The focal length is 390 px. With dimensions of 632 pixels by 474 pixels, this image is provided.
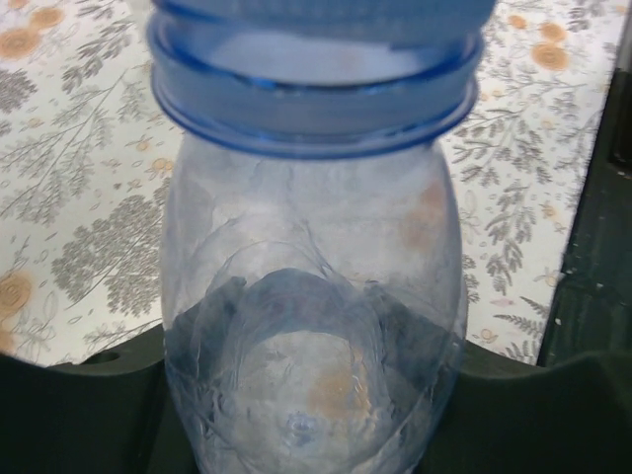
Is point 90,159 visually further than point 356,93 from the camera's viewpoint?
No

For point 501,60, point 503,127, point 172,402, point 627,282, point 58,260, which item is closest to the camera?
point 172,402

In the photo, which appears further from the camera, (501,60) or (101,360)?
(501,60)

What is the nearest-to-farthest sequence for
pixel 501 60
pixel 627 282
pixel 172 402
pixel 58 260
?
pixel 172 402, pixel 58 260, pixel 627 282, pixel 501 60

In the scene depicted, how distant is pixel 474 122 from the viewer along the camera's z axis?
1.178ft

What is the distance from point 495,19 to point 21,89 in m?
0.48

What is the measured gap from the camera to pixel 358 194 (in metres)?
0.31

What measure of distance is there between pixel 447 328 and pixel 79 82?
0.38m

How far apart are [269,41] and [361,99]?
0.305 feet

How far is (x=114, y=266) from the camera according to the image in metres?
0.28

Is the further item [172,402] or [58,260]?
[58,260]

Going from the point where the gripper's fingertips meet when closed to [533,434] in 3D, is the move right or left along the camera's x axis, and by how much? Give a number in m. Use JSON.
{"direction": "right", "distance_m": 0.026}

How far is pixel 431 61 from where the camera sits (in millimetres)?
372

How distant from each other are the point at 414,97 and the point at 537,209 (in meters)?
0.15

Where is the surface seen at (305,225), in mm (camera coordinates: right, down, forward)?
(-2, -11, 289)

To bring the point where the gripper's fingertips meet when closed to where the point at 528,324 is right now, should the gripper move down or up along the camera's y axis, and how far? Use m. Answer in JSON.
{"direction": "down", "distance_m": 0.044}

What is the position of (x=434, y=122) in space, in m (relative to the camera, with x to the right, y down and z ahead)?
(0.117, -0.108, 0.355)

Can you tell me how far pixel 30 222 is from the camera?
289mm

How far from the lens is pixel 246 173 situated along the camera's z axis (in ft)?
1.01

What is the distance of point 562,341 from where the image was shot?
28.4 centimetres

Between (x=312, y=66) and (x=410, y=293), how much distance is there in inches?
8.14

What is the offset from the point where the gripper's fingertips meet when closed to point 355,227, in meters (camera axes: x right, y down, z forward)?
(0.037, -0.028, 0.147)

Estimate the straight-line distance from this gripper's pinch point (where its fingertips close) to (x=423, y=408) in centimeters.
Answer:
8.1

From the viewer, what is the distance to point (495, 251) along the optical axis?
1.004 feet

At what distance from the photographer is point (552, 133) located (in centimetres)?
36.0

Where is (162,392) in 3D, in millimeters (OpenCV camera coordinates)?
(-25, 26, 66)

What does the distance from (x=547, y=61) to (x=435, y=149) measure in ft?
0.59
